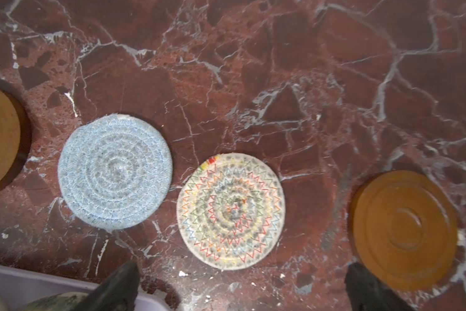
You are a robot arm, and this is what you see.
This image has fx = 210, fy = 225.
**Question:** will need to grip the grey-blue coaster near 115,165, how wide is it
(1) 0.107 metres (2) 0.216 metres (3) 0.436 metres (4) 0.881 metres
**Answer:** (1) 0.107 metres

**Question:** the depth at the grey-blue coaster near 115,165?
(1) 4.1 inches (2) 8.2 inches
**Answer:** (2) 8.2 inches

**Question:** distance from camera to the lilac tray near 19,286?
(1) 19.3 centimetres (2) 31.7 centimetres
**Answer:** (1) 19.3 centimetres

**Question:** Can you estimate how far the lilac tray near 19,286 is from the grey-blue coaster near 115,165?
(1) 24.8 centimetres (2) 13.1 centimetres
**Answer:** (2) 13.1 centimetres

